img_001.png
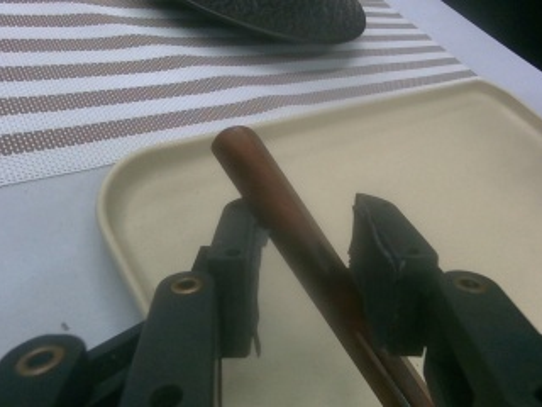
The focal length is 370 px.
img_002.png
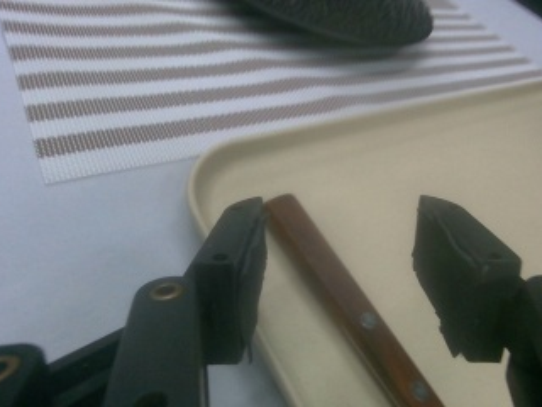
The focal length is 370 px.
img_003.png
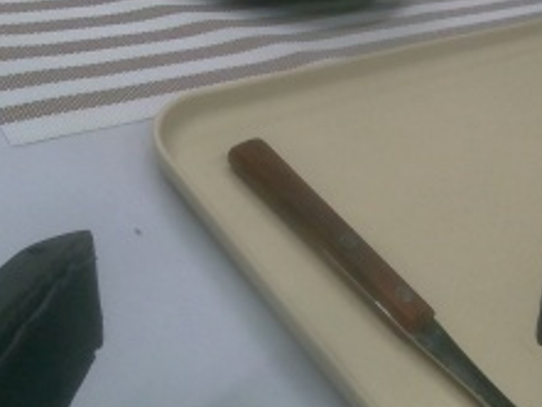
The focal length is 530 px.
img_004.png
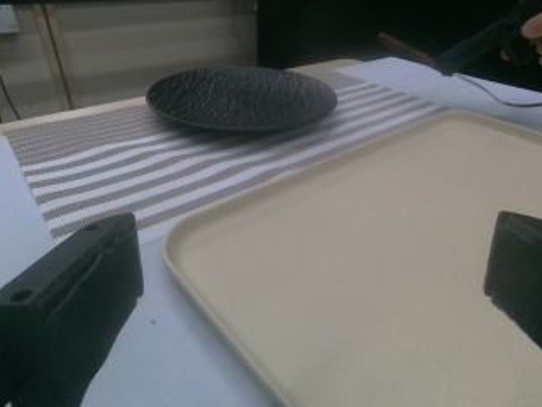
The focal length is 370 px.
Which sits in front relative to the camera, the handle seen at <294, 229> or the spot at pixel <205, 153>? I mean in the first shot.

The handle seen at <294, 229>.

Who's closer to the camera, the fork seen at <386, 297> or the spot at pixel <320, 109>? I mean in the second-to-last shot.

The fork seen at <386, 297>.

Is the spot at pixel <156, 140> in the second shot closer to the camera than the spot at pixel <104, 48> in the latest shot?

Yes.

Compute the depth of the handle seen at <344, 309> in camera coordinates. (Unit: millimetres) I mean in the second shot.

Approx. 128mm.

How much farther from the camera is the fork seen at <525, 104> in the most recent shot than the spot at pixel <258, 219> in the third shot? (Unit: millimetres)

286mm.

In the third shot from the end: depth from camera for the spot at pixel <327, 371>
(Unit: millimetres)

Approx. 121mm.

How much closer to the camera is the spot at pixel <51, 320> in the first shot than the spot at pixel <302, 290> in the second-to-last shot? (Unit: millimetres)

67mm.

